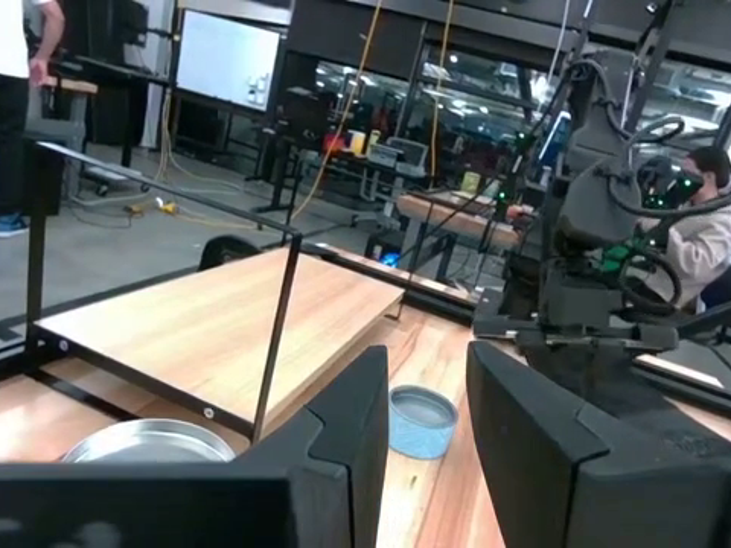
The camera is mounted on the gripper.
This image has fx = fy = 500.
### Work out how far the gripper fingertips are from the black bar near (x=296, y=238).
about 20.0 cm

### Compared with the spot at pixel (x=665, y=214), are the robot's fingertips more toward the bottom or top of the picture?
bottom

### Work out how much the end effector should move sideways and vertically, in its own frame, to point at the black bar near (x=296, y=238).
6.1 cm to the left and 2.2 cm down

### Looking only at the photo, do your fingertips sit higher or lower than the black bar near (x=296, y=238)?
lower

